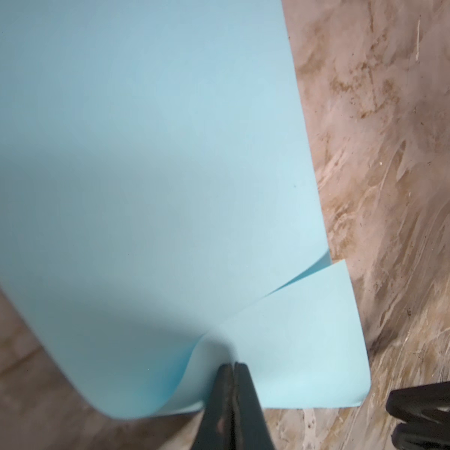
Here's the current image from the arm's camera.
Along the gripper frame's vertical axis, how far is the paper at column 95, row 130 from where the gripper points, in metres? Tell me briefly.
I'd say 0.082 m up.

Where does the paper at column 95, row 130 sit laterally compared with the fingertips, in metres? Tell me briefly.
0.033 m left or so.

